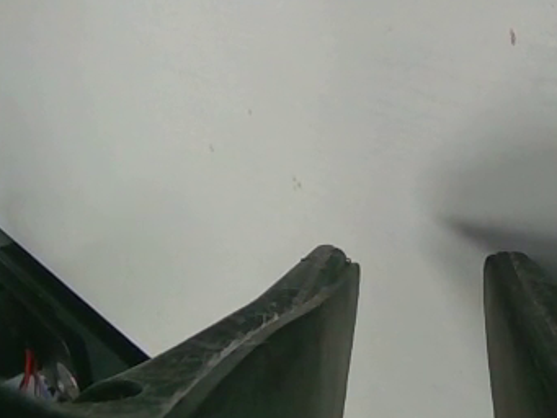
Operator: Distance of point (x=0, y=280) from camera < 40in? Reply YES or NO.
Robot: YES
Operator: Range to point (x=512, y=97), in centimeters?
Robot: Approximately 13.0cm.
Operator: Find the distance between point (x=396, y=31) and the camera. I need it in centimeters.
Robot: It's roughly 14.9cm from the lens.
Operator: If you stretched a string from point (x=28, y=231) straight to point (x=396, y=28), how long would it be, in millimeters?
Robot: They're about 367mm apart.
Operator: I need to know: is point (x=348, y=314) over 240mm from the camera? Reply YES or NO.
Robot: NO
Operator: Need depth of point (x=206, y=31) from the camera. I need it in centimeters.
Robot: 21.4cm.
